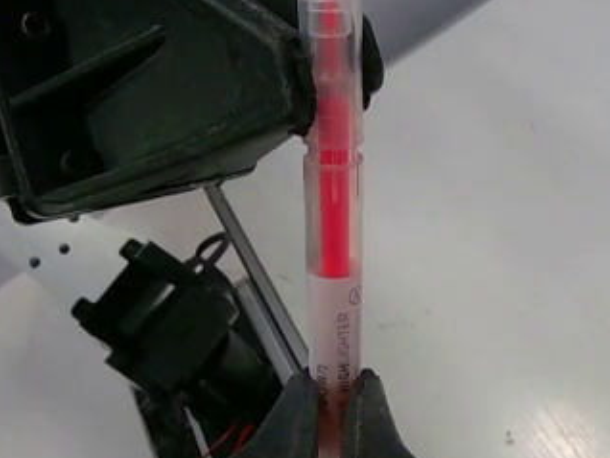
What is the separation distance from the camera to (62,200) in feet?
0.53

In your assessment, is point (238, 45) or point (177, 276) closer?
point (238, 45)

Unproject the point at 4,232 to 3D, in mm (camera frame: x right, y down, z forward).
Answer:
(-178, 3, 464)

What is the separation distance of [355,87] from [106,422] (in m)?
0.55

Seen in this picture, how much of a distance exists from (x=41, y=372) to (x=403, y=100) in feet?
1.34

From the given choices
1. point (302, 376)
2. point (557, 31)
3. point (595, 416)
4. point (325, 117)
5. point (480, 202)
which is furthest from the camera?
point (557, 31)

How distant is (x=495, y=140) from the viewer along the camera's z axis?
24.02 inches

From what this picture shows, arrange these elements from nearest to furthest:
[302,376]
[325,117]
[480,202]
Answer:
1. [325,117]
2. [302,376]
3. [480,202]

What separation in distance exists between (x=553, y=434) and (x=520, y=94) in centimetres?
30.9

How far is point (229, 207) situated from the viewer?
28.07 inches

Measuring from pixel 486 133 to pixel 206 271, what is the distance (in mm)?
277

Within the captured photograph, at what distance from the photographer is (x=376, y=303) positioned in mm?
562

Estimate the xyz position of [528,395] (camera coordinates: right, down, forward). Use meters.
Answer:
(0.141, 0.105, 0.457)

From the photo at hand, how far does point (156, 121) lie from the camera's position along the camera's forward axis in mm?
148

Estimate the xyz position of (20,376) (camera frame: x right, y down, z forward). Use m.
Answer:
(-0.257, 0.135, 0.692)

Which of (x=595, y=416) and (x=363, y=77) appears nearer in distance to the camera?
(x=363, y=77)

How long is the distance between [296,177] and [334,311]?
0.57 meters

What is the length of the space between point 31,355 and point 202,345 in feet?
1.02

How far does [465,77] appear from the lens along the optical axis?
2.223 ft

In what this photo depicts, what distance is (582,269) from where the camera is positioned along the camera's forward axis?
1.634 ft

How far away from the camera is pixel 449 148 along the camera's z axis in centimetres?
63.0

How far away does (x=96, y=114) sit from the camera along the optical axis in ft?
0.54

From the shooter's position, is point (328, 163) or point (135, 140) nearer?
point (328, 163)
